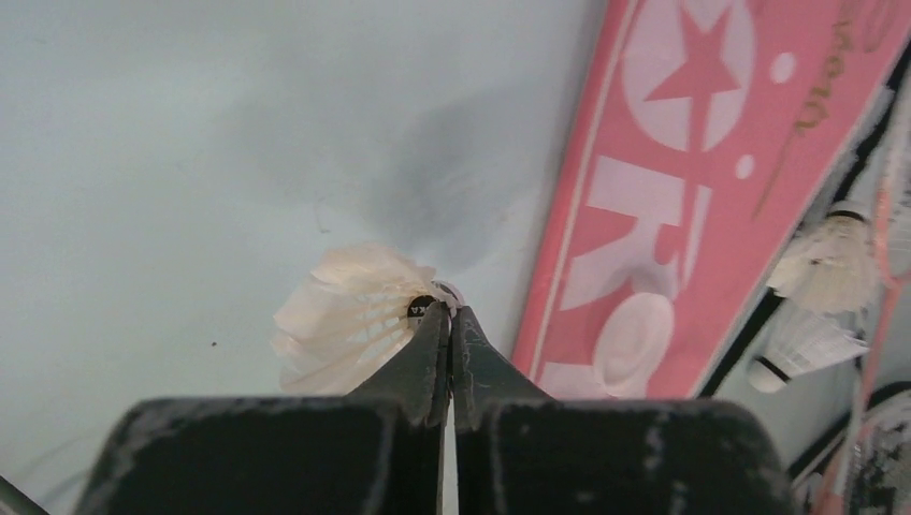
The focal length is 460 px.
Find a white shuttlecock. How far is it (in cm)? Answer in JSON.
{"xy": [824, 274], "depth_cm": 33.8}
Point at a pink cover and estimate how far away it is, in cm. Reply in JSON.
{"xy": [732, 86], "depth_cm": 27.0}
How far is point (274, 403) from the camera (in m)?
0.034
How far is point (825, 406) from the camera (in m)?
0.477
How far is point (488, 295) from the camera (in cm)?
25.4
